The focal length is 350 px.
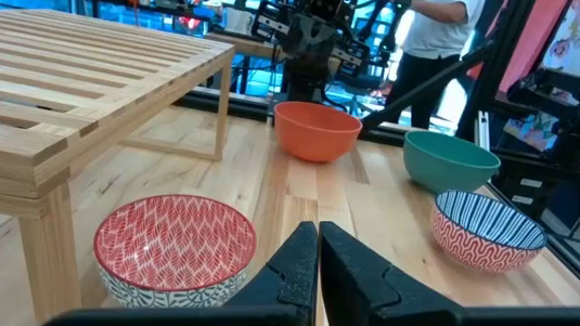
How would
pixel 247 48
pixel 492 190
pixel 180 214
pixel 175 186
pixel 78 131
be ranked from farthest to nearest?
pixel 247 48, pixel 492 190, pixel 175 186, pixel 180 214, pixel 78 131

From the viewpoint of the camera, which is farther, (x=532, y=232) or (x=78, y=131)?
(x=532, y=232)

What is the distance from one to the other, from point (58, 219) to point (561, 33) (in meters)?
3.72

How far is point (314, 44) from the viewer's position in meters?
0.57

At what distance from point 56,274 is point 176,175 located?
34.5 cm

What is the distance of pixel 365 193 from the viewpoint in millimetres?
550

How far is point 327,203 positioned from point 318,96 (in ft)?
0.95

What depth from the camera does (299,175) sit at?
56.4cm

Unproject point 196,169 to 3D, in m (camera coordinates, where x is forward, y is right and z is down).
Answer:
(0.519, -0.138, 0.010)

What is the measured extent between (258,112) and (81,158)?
0.63 meters

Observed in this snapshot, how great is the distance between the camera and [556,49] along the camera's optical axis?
9.488 ft

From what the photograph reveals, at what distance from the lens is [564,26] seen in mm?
2860

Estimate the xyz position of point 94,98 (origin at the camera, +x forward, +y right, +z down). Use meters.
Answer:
(0.198, -0.111, -0.037)

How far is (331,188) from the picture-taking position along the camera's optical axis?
544 millimetres

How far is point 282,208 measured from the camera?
0.46 meters

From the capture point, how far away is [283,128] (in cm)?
58.7

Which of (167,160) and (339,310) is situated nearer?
(339,310)

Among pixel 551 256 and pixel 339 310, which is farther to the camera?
pixel 551 256

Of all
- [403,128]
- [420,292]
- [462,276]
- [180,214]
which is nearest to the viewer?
[420,292]

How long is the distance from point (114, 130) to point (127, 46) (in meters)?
0.21

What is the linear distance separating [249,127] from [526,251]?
0.52 meters

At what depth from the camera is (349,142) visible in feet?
1.92

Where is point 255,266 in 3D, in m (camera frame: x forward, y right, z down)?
(0.358, -0.036, 0.107)
